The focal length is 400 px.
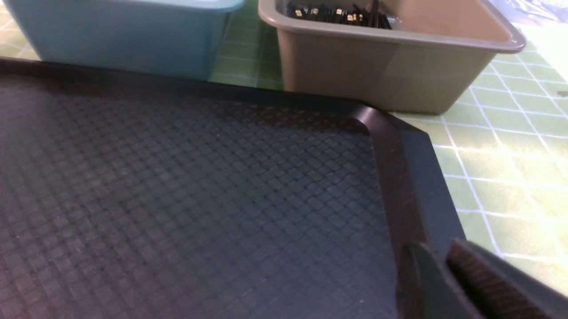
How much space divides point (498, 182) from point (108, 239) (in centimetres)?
32.0

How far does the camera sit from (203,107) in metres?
0.38

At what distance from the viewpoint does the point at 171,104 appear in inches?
14.84

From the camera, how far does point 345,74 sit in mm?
367

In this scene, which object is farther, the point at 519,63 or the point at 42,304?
the point at 519,63

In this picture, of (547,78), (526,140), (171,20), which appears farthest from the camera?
(547,78)

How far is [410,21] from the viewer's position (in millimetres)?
575

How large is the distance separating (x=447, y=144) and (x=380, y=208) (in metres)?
0.12

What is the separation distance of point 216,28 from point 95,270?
0.755ft

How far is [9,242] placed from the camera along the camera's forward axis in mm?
253

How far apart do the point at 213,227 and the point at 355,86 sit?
7.60 inches

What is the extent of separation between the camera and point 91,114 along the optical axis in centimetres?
35.0

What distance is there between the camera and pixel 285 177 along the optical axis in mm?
328

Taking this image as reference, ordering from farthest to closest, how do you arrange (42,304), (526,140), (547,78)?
(547,78) > (526,140) > (42,304)

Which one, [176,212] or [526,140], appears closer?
[176,212]

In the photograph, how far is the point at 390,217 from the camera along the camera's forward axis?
12.02 inches

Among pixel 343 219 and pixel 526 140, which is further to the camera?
pixel 526 140

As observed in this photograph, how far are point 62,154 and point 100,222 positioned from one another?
7.8 centimetres

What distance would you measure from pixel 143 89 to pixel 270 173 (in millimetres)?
157

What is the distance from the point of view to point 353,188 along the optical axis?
0.33 metres

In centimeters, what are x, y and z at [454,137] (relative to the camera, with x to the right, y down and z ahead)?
(16.0, -2.9, 39.9)

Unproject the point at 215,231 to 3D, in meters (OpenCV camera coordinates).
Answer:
(-0.054, 0.045, 0.280)

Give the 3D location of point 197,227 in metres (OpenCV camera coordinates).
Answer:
(-0.066, 0.042, 0.281)
